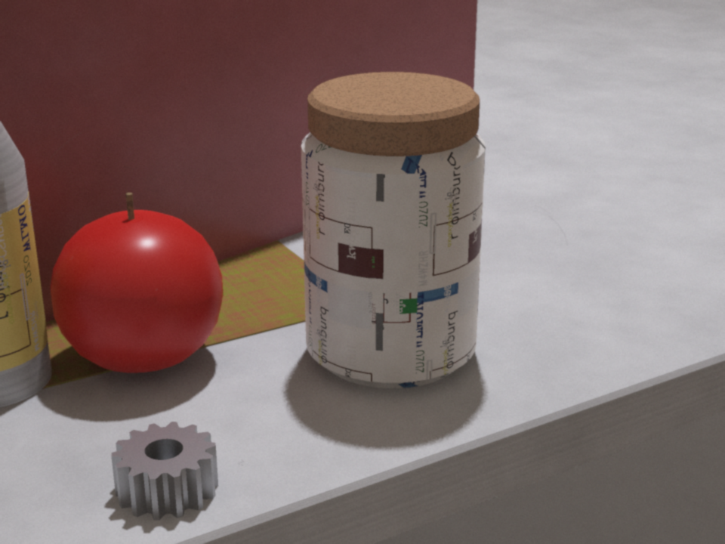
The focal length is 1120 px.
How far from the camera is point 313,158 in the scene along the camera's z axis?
0.408 meters

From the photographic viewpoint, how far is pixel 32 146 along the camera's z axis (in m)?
0.457

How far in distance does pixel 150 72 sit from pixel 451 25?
19.7cm

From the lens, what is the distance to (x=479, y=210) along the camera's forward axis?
424 millimetres

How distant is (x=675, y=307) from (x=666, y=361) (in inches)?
2.05

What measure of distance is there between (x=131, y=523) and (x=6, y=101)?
0.183m

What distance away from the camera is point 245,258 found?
549mm

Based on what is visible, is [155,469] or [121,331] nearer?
[155,469]

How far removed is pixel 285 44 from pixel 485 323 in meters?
0.166

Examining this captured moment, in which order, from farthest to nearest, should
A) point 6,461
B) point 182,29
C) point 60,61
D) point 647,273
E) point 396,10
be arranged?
point 396,10 → point 647,273 → point 182,29 → point 60,61 → point 6,461

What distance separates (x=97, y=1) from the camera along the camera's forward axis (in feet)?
1.502

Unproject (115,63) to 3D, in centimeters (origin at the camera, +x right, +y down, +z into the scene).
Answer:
(-10.4, -8.8, 47.3)

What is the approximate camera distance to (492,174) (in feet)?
2.176

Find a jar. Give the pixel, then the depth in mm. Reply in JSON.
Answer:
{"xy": [392, 227], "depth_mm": 402}

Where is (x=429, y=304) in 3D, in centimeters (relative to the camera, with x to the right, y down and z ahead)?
(2.5, 1.2, 41.7)

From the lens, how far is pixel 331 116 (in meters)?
0.397

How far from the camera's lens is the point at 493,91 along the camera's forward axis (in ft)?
2.737

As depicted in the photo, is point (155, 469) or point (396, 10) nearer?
point (155, 469)
